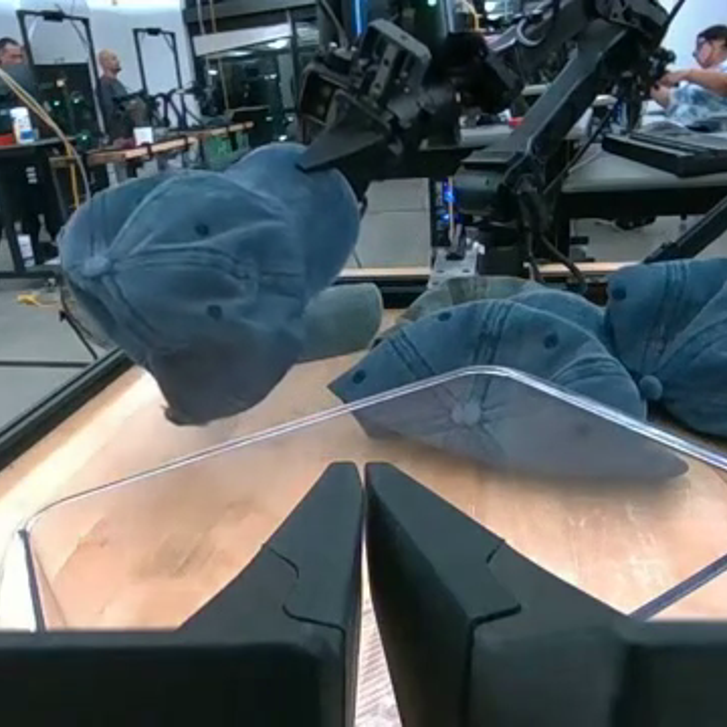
In the camera image, if the gripper moves a little to the left, is it moving away from or toward the blue hat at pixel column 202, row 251? -> toward
Would cropping away the right half of this picture keep the blue hat in view? -> yes
